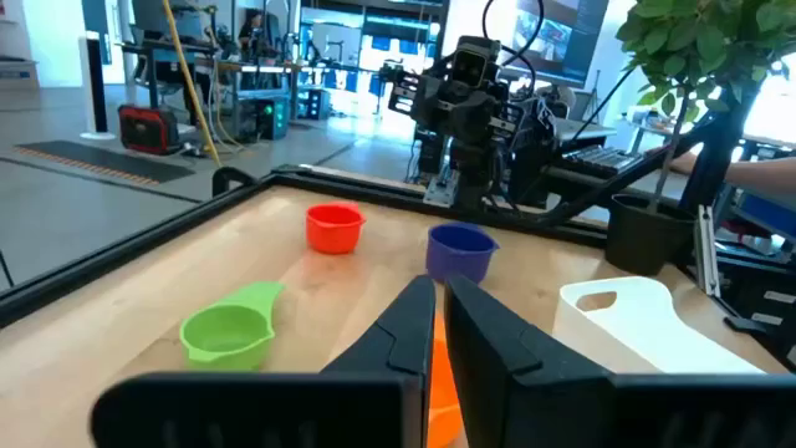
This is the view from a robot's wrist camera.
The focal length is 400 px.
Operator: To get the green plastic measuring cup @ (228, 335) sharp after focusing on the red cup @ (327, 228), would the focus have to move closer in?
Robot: yes
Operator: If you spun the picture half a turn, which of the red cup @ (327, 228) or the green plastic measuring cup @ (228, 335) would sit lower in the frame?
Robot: the red cup
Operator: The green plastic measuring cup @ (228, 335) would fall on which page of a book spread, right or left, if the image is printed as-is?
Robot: left
